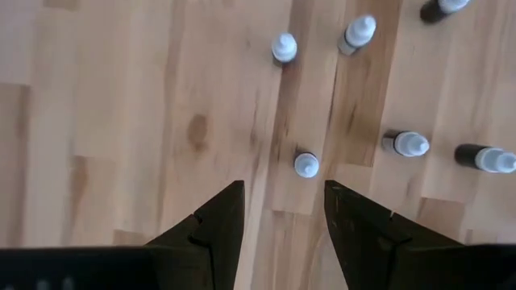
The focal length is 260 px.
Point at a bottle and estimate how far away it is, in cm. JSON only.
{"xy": [357, 35], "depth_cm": 18.2}
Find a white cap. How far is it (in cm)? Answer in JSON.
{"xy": [305, 162], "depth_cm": 19.5}
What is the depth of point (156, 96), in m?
0.230
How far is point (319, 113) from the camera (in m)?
0.224
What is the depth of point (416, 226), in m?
0.067
